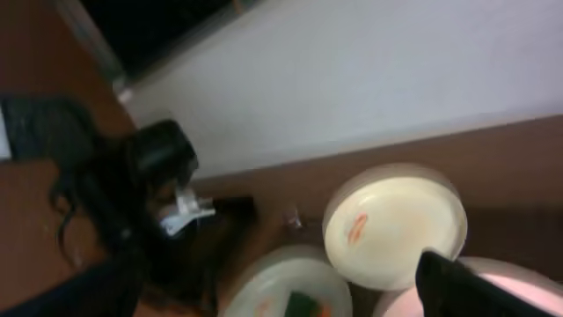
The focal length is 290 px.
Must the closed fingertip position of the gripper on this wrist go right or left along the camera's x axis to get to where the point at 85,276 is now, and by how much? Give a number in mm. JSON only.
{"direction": "left", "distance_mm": 48}

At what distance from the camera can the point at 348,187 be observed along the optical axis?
1.879 feet

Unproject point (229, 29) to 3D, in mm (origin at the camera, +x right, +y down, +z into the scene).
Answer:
(-118, -303, 675)

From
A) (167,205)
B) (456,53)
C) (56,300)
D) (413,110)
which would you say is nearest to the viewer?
(56,300)

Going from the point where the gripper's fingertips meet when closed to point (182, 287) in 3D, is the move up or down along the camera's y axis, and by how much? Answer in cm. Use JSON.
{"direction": "down", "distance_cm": 9.4}

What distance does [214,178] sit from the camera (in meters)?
1.00

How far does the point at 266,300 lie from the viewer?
0.41 m

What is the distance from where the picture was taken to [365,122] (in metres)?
0.65

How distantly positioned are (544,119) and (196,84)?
2.559 ft

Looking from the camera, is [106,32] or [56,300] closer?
[56,300]

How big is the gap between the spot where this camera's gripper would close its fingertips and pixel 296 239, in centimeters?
42.4

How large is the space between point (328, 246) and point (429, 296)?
13.37 inches

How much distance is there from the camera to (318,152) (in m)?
0.76

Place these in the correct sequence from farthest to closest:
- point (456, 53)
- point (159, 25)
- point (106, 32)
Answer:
point (106, 32) > point (159, 25) > point (456, 53)

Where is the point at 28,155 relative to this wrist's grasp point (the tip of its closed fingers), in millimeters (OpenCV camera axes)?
(-217, -37, 150)

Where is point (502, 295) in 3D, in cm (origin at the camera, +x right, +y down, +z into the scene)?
(5.0, 3.1, 6.3)

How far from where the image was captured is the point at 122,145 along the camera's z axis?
0.965 feet

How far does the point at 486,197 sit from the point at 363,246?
18.5cm

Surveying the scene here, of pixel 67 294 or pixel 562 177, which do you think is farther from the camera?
pixel 562 177

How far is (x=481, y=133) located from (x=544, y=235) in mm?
265

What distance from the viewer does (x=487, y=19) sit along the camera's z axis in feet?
1.50

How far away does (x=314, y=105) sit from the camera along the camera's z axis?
68.3cm

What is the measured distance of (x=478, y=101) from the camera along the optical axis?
0.53 m

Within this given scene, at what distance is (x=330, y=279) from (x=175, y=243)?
207mm

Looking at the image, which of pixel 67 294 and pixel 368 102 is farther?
pixel 368 102

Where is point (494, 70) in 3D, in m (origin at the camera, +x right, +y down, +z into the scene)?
(0.373, -0.149, 0.488)

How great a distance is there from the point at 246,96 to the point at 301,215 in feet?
1.21
